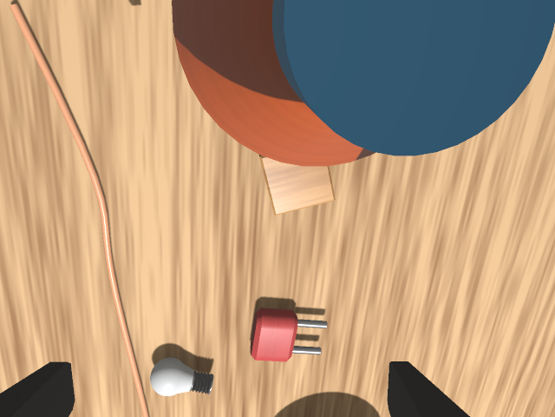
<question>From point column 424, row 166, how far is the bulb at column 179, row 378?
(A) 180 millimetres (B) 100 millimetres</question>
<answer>A</answer>
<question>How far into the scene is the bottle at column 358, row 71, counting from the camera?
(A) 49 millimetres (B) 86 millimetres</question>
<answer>A</answer>
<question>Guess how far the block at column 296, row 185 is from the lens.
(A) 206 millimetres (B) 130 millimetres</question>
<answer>A</answer>
